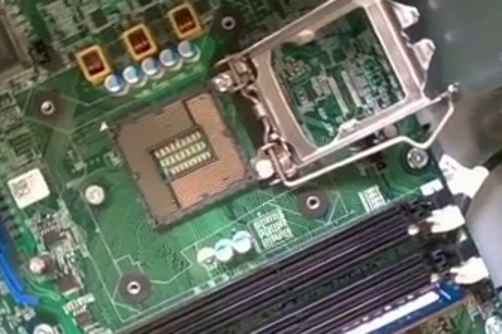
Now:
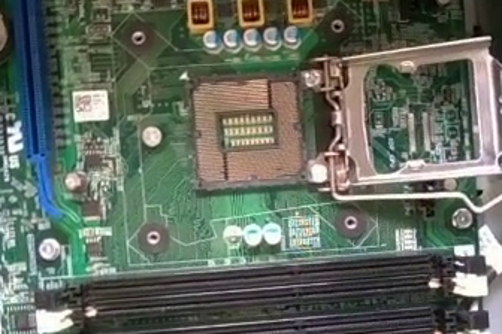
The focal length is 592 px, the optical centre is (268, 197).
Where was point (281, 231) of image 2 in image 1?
[250, 236]
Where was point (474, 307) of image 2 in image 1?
[461, 237]
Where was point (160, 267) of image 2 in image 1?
[151, 312]
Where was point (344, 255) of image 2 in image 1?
[318, 236]
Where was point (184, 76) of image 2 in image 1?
[104, 127]
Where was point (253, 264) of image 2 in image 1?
[236, 277]
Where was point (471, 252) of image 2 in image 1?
[438, 186]
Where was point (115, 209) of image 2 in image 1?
[89, 274]
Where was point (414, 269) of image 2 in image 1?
[389, 223]
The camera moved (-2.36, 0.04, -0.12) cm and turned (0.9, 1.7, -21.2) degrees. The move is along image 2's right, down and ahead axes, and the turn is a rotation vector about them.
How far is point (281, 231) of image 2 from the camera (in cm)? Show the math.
In image 1: (250, 236)
Lens distortion: small
Without the rotation = (250, 236) rotated by (-0.9, -1.7, 21.2) degrees = (218, 233)
Parallax in x = 218 - 281 = -63 px
Pixels from centre = 218 - 268 = -50 px
Depth = (focal length * move right - pixels from centre * move ahead) / parallax = (592 * (-2.36) - (-50) * (-0.12)) / (-63) = (-1397.12 - 6) / (-63) = -1403.12 / (-63) = 22.3 cm
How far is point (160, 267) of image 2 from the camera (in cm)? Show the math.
In image 1: (151, 312)
Lens distortion: small
Without the rotation = (151, 312) rotated by (-0.9, -1.7, 21.2) degrees = (97, 268)
Parallax in x = 97 - 160 = -63 px
Pixels from centre = 97 - 268 = -171 px
Depth = (focal length * move right - pixels from centre * move ahead) / parallax = (592 * (-2.36) - (-171) * (-0.12)) / (-63) = (-1397.12 - 20.52) / (-63) = -1417.64 / (-63) = 22.5 cm
